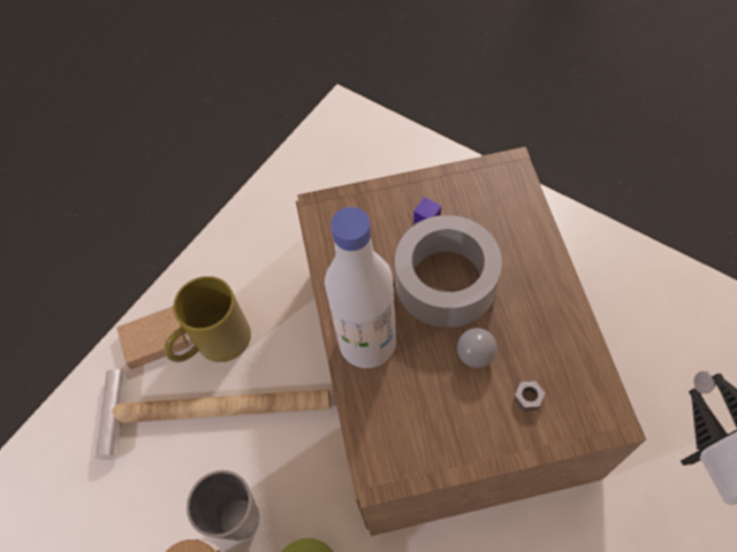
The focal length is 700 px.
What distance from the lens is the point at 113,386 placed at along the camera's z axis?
89.6 cm

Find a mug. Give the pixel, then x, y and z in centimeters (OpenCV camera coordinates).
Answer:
[204,312], at (-22.0, 4.9, 94.2)

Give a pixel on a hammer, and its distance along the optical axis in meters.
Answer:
(188, 408), 0.878 meters

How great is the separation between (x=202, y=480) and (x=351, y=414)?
0.190m

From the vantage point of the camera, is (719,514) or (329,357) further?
(719,514)

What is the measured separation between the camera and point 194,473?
86.4 centimetres

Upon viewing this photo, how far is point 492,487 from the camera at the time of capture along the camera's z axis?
71.3 centimetres

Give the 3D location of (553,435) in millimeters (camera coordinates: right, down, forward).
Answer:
(181, 156, 681)

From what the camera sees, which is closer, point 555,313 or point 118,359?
point 555,313

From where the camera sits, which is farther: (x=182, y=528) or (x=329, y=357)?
(x=182, y=528)

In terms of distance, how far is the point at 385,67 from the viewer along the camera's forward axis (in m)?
2.241

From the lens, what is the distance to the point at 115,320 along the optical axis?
186.1 cm

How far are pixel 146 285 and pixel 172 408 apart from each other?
3.597ft

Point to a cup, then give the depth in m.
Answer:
(222, 506), 0.830 m

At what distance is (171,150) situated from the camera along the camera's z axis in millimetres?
2127

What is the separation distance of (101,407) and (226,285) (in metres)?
0.223

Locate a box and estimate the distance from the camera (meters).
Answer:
(149, 337), 0.931 meters

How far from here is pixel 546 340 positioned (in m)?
0.729

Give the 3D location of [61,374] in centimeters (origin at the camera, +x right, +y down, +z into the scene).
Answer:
(-78.2, 25.1, 179.6)

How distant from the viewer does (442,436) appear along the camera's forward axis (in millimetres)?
687

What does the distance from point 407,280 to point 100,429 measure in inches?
17.42
